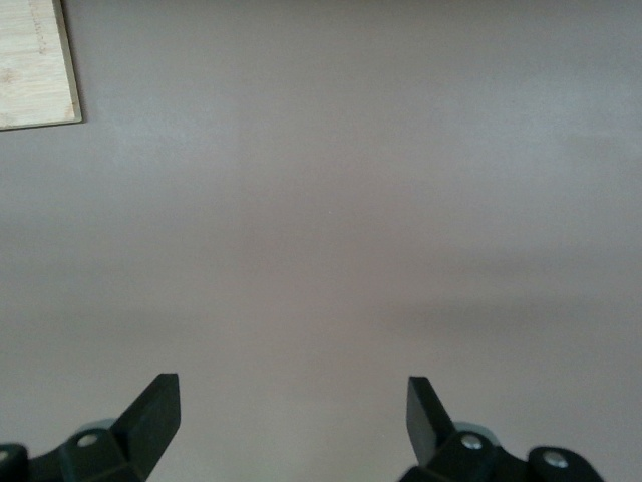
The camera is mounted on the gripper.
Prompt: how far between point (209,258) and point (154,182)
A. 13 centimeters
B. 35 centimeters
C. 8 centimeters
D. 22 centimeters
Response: A

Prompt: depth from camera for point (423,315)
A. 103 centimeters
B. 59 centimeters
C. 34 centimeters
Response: B

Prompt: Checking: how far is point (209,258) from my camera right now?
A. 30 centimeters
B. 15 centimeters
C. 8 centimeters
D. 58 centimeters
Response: D

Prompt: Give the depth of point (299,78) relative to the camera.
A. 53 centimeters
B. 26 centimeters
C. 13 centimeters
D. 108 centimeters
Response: A

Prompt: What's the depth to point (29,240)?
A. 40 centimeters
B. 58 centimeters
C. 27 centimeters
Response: B

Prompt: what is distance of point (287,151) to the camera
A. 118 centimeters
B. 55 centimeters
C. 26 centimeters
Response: B

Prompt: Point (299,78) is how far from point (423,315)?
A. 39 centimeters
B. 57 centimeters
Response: A

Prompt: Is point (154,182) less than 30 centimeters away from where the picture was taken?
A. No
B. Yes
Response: A

